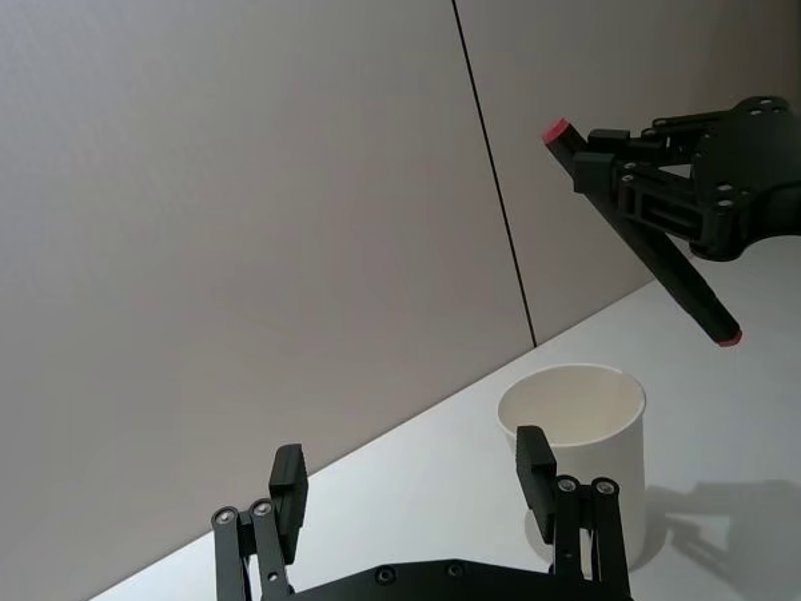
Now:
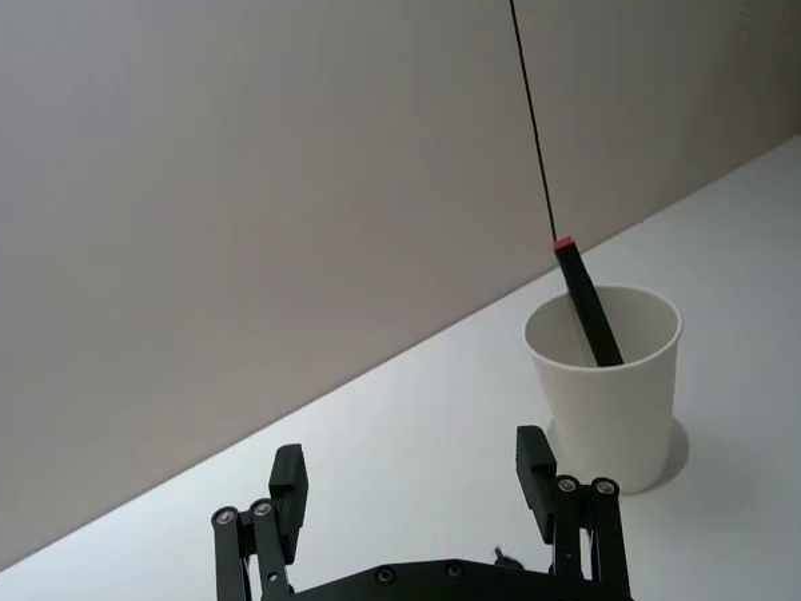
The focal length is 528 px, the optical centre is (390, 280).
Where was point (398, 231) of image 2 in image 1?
[376, 315]
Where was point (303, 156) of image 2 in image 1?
[285, 245]
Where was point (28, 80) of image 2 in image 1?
[29, 174]
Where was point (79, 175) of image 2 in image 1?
[69, 262]
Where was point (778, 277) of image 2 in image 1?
[736, 355]
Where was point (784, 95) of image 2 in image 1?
hidden
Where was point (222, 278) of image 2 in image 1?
[202, 362]
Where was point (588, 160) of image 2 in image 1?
[553, 248]
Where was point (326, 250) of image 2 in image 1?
[306, 334]
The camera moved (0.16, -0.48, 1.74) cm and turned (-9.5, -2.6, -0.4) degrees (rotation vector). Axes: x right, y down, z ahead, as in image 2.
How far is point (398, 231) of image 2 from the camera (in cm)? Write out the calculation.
Match in image 1: (376, 315)
Lens distortion: small
Corrected for the turn = (376, 315) rotated by (9.5, 2.6, 0.4) degrees = (400, 227)
Shift in y = 227 − 231 = -4 px, too small to triangulate
Depth by eye ≈ 50.9 cm
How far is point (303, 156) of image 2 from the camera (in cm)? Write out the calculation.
Match in image 1: (285, 245)
Lens distortion: small
Corrected for the turn = (285, 245) rotated by (9.5, 2.6, 0.4) degrees = (308, 155)
Shift in x = 308 − 303 = 5 px, too small to triangulate
Depth by eye ≈ 44.7 cm
